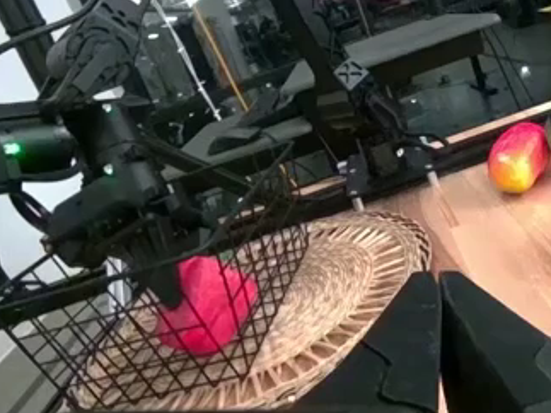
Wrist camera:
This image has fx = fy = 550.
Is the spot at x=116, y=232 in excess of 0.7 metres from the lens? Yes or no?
no

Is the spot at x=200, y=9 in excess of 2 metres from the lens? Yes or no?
yes

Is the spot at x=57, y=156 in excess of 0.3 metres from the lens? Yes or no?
yes

